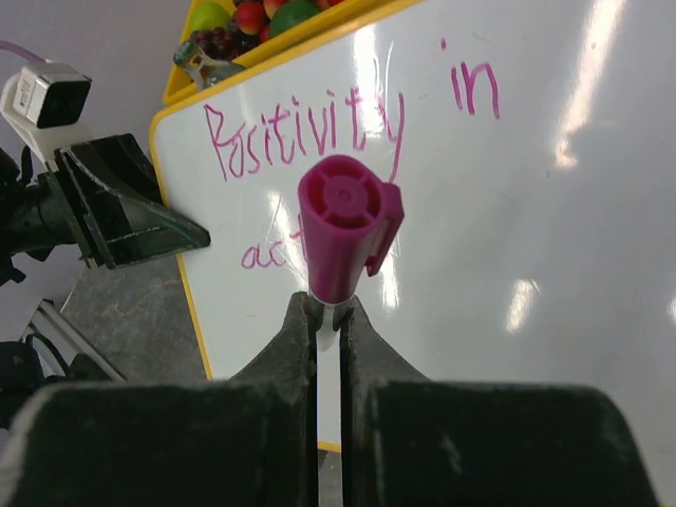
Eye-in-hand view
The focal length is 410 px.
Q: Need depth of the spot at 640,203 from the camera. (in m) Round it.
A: 0.18 m
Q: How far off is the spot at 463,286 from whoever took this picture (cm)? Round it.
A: 23 cm
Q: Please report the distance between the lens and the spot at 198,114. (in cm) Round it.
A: 31 cm
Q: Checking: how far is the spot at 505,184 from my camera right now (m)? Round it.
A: 0.21 m
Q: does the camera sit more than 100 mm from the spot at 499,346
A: yes
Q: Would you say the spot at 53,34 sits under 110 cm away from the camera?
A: yes
